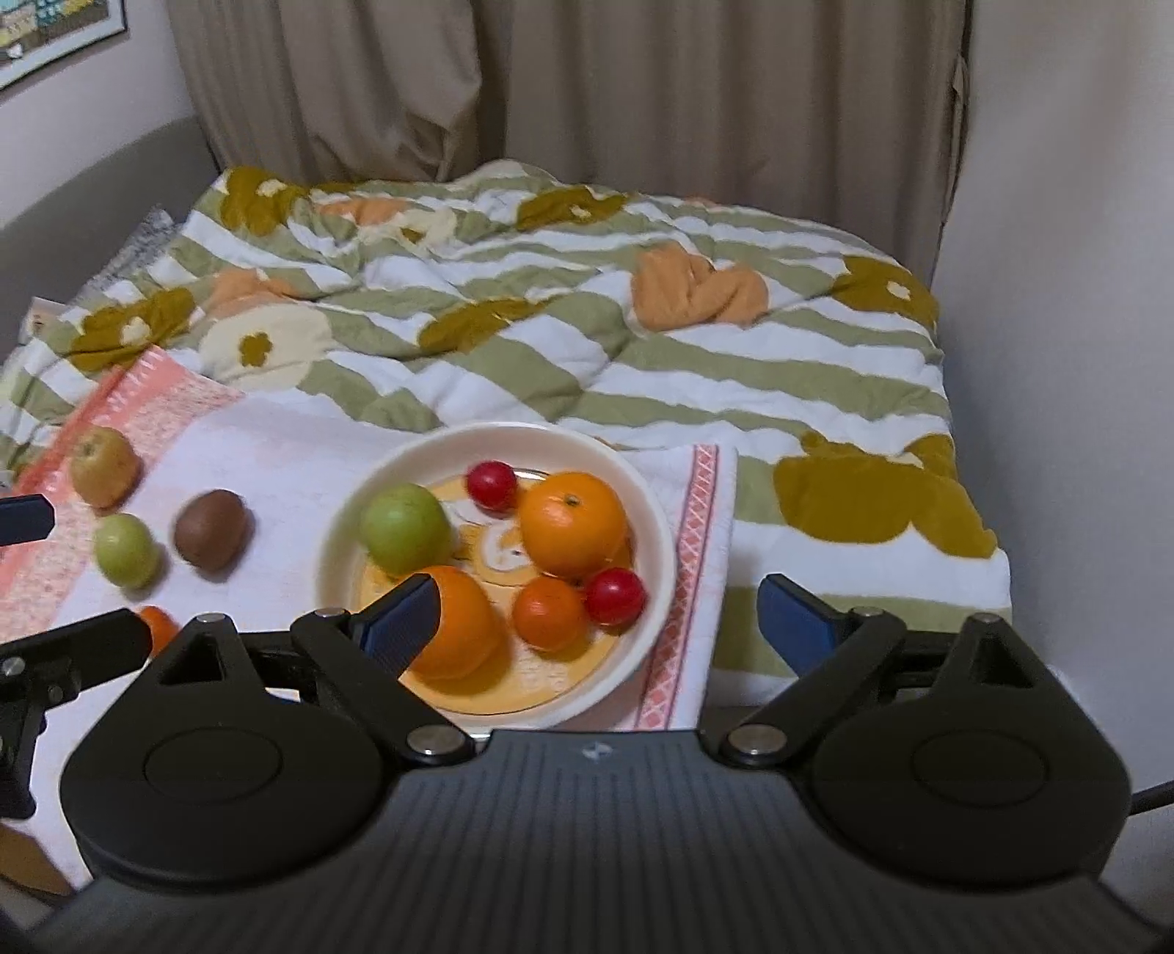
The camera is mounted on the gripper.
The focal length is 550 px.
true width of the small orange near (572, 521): 6 centimetres
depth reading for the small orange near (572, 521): 27 centimetres
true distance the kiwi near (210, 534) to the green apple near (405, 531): 15 centimetres
